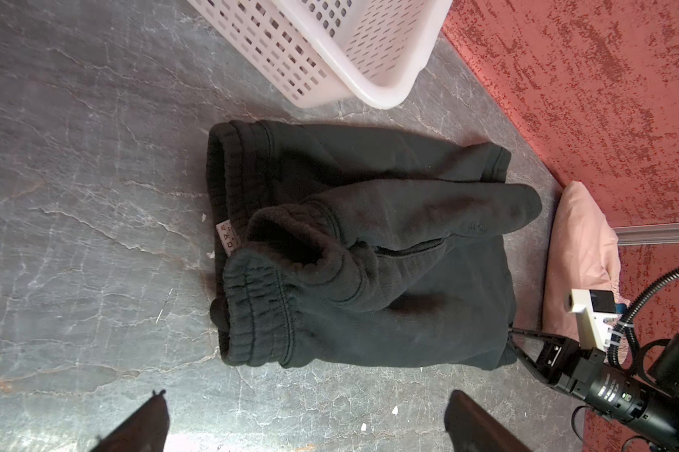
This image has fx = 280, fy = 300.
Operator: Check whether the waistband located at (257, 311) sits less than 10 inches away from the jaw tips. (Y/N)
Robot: Y
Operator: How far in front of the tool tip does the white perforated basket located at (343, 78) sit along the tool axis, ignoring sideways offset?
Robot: It's 13.8 centimetres.
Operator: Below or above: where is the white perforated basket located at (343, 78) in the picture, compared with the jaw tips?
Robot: The white perforated basket located at (343, 78) appears above the jaw tips in the picture.
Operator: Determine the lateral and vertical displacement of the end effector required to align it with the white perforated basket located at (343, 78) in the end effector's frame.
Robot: Go 2.4 centimetres to the right and 9.8 centimetres up.
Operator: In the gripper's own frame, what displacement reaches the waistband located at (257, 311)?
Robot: Using the gripper's own axes, the move from the fingertips to the waistband located at (257, 311) is 3.2 centimetres to the left, 3.5 centimetres down and 9.4 centimetres forward.
